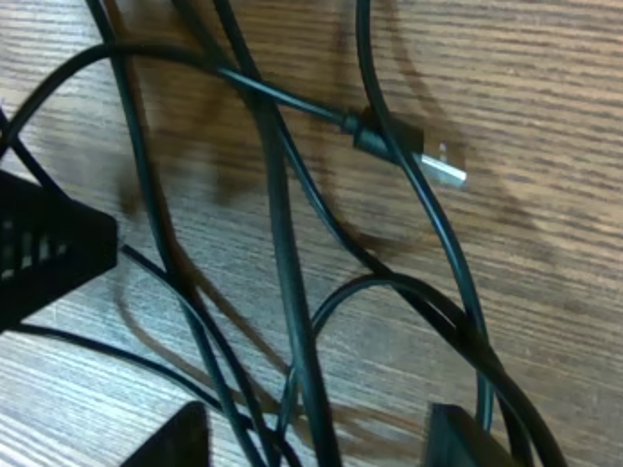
Operator: I'd like the distance from the camera to the spot at x=614, y=374. Measure in centimetres.
Robot: 14.6 centimeters
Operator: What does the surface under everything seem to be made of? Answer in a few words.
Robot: Wood or wood-look laminate
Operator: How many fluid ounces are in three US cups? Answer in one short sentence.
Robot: Three US cups hold 24 US fluid ounces.
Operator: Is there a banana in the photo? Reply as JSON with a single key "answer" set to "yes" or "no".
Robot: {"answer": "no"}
Operator: which is deeper the spot at x=313, y=464 or the spot at x=440, y=369
Robot: the spot at x=313, y=464
Operator: Compare the silver-tipped plug at x=440, y=166 with the spot at x=24, y=101: which one is closer to the camera?
Robot: the silver-tipped plug at x=440, y=166
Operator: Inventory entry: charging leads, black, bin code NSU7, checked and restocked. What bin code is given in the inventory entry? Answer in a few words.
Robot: NSU7
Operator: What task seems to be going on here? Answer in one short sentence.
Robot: A gripper seems to be reaching in to pick up or untangle some cords.
